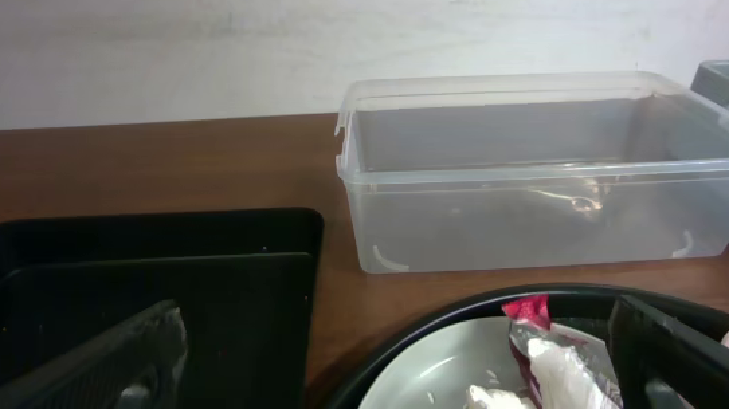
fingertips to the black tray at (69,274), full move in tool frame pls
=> Left by 26.5 centimetres, down by 15.5 centimetres, forward by 20.2 centimetres
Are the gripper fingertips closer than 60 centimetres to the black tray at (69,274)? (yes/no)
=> Yes
